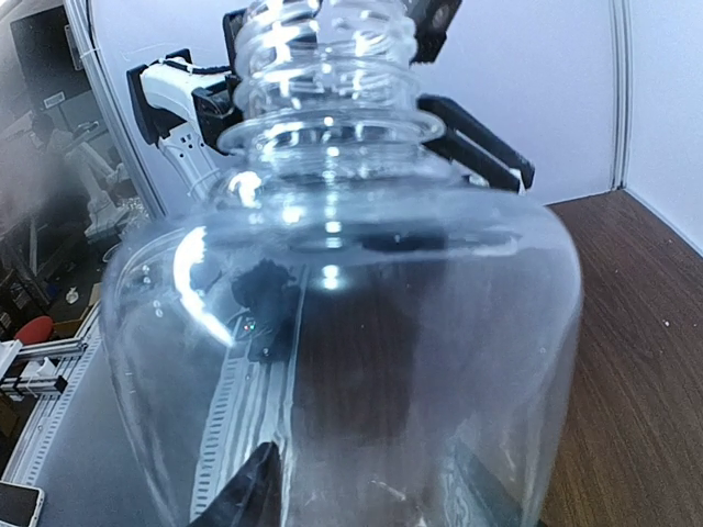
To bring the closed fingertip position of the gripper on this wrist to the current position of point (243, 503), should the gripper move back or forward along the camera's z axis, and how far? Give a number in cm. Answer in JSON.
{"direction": "back", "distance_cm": 3.1}

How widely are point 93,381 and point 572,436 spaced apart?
29.91 inches

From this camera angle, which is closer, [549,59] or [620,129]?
[549,59]

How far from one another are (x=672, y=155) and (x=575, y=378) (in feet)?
1.62

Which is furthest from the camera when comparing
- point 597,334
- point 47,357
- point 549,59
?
point 47,357

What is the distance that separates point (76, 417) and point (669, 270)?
102.7cm

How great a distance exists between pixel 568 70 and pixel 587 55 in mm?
59

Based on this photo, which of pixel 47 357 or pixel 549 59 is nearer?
pixel 549 59

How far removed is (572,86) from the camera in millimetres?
603

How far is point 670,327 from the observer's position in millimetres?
377

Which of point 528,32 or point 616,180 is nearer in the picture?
point 528,32

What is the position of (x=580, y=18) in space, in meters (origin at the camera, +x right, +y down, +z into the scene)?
(0.432, -0.471, 0.524)

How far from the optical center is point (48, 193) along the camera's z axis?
248.9cm

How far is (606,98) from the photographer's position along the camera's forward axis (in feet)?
2.02

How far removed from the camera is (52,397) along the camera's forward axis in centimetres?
53.4

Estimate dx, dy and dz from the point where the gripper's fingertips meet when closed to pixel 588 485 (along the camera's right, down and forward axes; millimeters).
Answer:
(227, 168, 181)

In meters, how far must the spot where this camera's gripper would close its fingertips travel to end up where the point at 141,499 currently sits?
0.46

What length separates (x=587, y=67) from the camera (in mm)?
581

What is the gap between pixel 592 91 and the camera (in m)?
0.61

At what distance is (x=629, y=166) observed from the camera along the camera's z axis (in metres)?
0.66

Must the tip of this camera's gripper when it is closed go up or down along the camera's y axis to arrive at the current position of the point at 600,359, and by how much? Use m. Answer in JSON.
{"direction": "down", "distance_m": 0.067}

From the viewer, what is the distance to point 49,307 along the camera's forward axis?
2461 mm

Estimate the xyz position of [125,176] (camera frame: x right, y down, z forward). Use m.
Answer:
(-0.794, -0.292, 1.088)

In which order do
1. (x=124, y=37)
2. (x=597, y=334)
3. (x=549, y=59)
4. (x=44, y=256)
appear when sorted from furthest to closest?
(x=44, y=256), (x=549, y=59), (x=124, y=37), (x=597, y=334)

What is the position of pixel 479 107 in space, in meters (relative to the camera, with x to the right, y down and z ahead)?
(0.226, -0.286, 0.626)

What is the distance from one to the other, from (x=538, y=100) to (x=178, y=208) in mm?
755

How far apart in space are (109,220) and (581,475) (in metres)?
1.43
